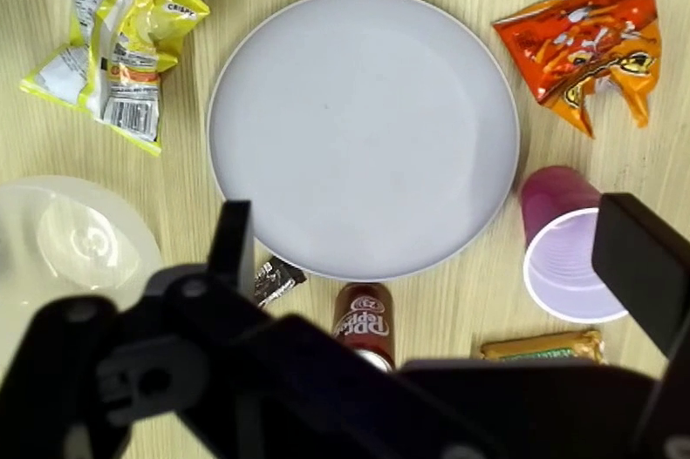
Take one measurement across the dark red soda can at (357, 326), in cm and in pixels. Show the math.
True size ≈ 5.4 cm
Edges: (331, 326), (393, 326)
Size in pixels = 393 − 331 = 62 px
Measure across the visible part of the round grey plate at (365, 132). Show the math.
True size ≈ 26.5 cm
Edges: (269, 18), (461, 250)
Size in pixels = √((461 − 269)² + (250 − 18)²) = 301 px
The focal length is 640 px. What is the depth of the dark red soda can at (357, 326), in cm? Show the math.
Distance from the camera = focal length × true size ÷ size in pixels = 640 × 5.4 ÷ 62 = 55.7 cm
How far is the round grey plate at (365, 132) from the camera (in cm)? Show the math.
Distance from the camera = focal length × true size ÷ size in pixels = 640 × 26.5 ÷ 301 = 56.3 cm
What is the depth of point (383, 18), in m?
0.513
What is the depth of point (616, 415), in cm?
8.3
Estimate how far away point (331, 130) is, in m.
0.554
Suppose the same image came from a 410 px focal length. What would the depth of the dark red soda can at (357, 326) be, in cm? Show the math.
Distance from the camera = focal length × true size ÷ size in pixels = 410 × 5.4 ÷ 62 = 35.7 cm
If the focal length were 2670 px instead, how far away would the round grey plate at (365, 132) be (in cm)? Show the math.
Distance from the camera = focal length × true size ÷ size in pixels = 2670 × 26.5 ÷ 301 = 235.1 cm
